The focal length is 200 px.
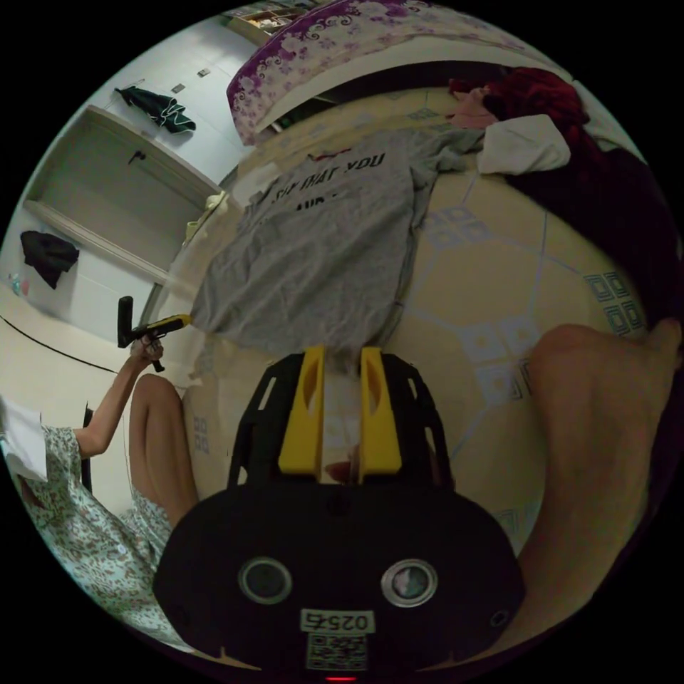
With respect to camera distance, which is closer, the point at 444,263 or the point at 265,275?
the point at 444,263

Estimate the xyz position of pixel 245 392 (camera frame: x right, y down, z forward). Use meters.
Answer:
(-0.136, 0.061, 0.255)

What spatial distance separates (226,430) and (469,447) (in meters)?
0.31

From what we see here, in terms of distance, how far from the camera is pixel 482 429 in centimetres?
12.1

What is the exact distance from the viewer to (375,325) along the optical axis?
0.597 ft

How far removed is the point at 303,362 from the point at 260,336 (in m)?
0.19

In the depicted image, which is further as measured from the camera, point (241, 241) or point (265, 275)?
point (241, 241)

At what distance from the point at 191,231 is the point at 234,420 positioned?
1808mm

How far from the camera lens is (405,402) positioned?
0.08m

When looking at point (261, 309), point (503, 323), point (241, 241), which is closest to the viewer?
point (503, 323)

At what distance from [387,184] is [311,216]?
14.3cm

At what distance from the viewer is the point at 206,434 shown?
11.53 inches

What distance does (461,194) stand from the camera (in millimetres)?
177

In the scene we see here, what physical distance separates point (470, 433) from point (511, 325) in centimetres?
9.2

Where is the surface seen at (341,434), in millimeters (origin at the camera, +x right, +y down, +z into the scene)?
(-1, 78, 173)

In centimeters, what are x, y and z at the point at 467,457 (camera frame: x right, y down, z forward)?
(9.4, 8.2, 12.0)

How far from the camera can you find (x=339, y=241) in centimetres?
23.9

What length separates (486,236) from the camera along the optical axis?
0.15 meters

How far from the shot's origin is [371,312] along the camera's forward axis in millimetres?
189

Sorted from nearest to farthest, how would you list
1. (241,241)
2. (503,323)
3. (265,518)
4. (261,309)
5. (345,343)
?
(265,518)
(503,323)
(345,343)
(261,309)
(241,241)

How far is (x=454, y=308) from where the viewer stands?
0.509 ft

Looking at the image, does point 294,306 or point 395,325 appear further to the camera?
point 294,306

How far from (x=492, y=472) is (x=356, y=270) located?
0.23 metres
